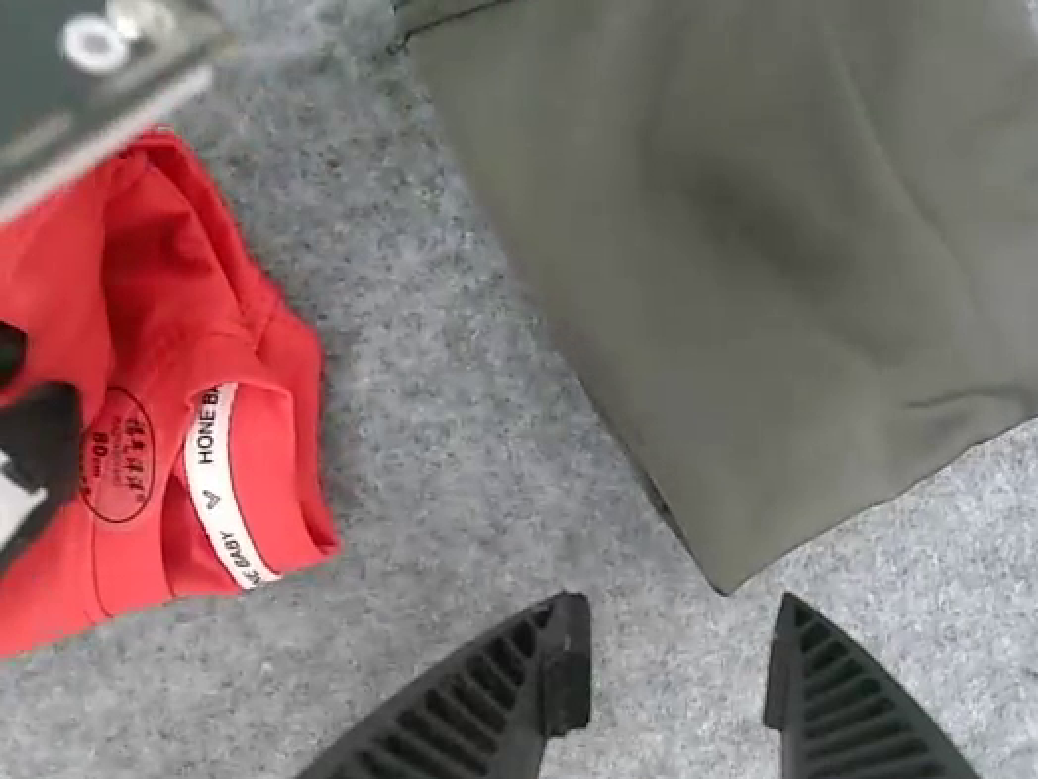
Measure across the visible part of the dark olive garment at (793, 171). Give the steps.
Actual size ≈ 15.9 cm
Edges: (544, 310), (1036, 38)
Size in pixels = √((1036 - 544)² + (310 - 38)²) = 562 px
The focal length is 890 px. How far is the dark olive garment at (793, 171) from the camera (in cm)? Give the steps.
Depth = focal length · actual size / size in pixels = 890 · 15.9 / 562 = 25.2 cm
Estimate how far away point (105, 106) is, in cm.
7.2
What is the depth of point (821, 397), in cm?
25.4
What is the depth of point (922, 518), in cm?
28.0
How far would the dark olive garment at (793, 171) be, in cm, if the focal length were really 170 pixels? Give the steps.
Depth = focal length · actual size / size in pixels = 170 · 15.9 / 562 = 4.8 cm
